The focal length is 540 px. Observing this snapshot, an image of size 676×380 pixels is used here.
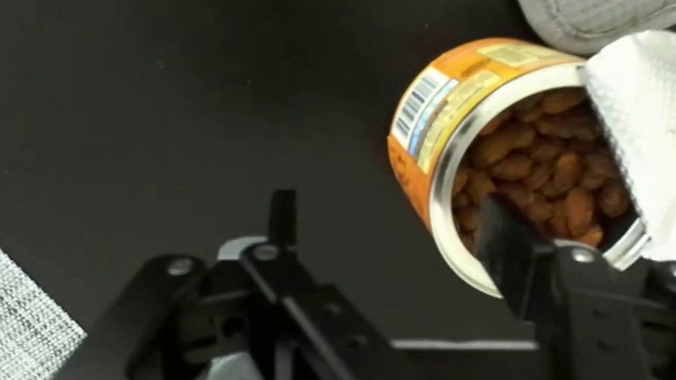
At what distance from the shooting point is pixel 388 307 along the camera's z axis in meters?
0.27

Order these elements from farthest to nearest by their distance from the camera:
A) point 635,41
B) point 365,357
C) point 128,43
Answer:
point 128,43, point 635,41, point 365,357

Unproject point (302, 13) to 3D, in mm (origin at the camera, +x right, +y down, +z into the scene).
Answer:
(-14, -69, 209)

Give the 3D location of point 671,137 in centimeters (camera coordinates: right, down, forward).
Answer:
(10.2, -1.6, 17.7)

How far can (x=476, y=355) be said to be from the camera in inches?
3.87

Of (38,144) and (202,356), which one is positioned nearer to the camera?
(202,356)

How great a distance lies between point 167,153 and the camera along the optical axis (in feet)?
0.73

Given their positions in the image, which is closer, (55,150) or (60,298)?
(55,150)

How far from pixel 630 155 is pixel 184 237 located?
174 millimetres

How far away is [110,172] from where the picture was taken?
22.2cm

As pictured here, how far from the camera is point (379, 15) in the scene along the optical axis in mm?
215

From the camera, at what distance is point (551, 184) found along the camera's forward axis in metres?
0.21

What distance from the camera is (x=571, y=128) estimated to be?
205mm

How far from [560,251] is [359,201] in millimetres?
119

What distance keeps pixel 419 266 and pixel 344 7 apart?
0.413ft

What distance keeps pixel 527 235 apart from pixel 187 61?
0.14 metres

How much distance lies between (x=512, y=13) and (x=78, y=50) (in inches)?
6.79

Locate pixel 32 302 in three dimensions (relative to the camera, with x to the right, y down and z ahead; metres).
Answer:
(-0.140, 0.052, 0.240)

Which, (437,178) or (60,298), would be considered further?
(60,298)

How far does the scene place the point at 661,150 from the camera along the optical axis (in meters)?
0.18

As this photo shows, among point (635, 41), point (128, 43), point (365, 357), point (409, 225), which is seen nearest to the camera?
point (365, 357)

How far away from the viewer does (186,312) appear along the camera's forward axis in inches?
4.28

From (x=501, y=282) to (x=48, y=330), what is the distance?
0.20m
